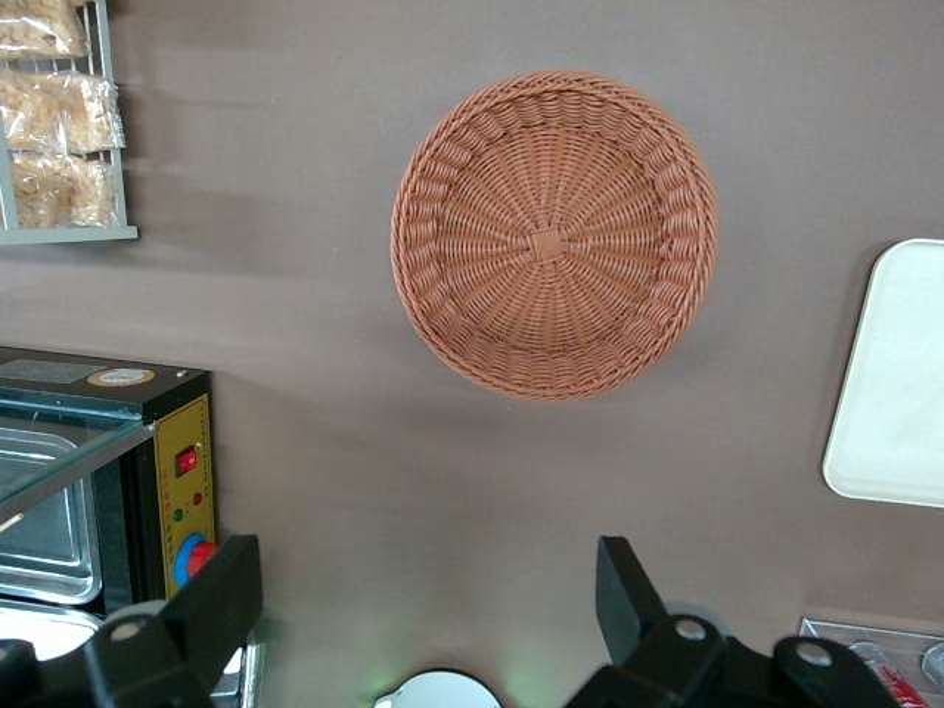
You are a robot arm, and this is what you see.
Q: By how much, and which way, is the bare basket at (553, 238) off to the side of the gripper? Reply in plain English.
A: Close to 9cm right.
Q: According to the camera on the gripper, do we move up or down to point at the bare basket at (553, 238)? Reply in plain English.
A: In the picture, up.
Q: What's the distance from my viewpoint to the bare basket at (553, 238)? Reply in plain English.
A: 55cm from the camera.
